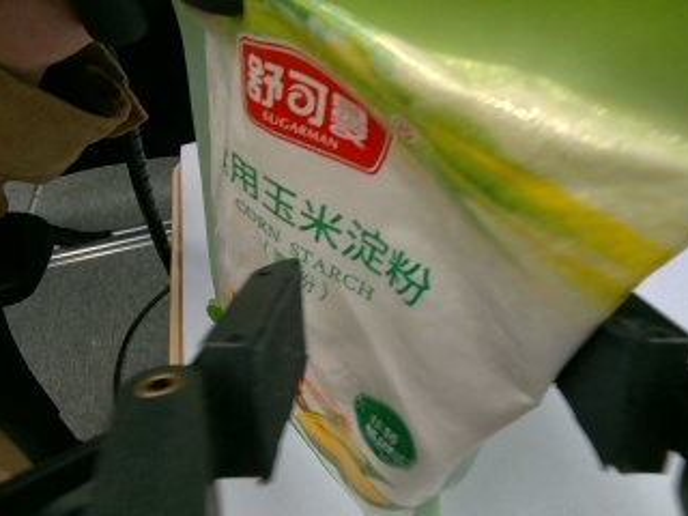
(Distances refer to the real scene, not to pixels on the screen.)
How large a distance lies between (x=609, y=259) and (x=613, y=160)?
0.046ft

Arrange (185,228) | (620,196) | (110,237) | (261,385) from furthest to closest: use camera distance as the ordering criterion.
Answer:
(110,237), (185,228), (261,385), (620,196)

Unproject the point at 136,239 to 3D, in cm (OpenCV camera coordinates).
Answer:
(-62.6, -5.6, 147.2)

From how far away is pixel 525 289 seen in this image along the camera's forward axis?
0.070m

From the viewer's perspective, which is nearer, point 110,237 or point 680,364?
point 680,364

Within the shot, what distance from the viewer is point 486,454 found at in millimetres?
235

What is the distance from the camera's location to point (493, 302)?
0.244ft

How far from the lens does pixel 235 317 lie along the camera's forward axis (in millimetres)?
84

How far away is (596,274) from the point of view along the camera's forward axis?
0.206 feet

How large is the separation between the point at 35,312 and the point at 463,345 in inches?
59.95

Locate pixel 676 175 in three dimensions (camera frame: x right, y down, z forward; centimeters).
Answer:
(3.9, -1.0, 5.2)

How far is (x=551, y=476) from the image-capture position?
0.223 m

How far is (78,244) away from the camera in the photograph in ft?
4.861

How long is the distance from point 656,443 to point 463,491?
17.9 centimetres

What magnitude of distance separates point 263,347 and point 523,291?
4.2 cm

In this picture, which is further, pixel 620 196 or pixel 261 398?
pixel 261 398

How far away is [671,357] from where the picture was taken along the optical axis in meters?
0.064

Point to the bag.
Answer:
(411, 267)
